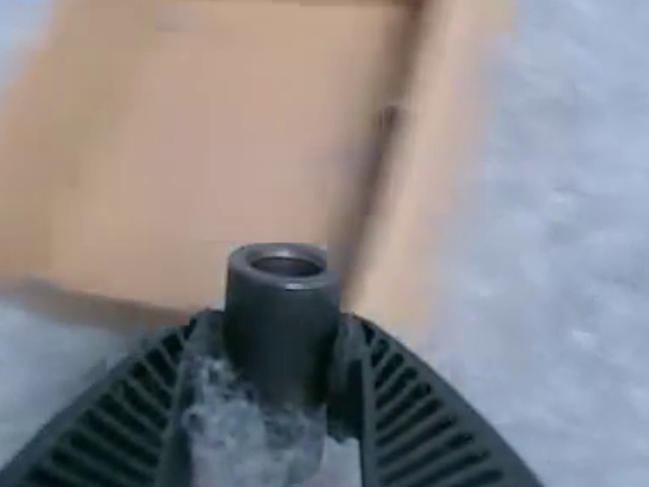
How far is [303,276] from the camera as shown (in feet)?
0.408

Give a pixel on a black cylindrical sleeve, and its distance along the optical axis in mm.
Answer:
(278, 300), 110 mm

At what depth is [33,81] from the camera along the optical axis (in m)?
0.271

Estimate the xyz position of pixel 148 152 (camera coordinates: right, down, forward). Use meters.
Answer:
(-0.068, -0.035, 0.298)

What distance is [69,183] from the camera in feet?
0.958

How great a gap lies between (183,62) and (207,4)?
0.032m

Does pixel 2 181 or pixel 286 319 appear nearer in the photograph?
pixel 286 319

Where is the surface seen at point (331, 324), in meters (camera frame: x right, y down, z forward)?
(0.001, 0.012, 0.116)

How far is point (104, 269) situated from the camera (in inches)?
11.00

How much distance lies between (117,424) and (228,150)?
19.7 cm

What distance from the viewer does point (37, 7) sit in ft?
1.210

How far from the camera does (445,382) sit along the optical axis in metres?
0.109

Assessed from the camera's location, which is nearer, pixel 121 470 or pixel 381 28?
pixel 121 470

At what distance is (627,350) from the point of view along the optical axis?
216mm

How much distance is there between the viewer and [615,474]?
20.4cm

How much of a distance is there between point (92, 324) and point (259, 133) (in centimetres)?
9.0

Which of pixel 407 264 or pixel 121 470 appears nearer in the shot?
pixel 121 470
